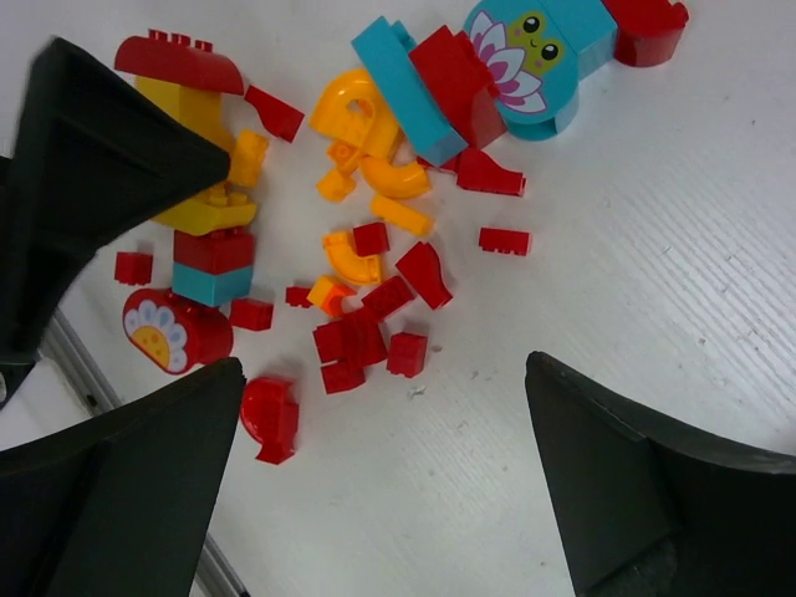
Query: Would the flower near [518, 86] remain out ahead of the end effector after it moves 20 cm forward?
Options: Yes | No
Result: No
Query: Is the flower near [518, 86] left or right of the robot hand?
Options: left | right
Result: right
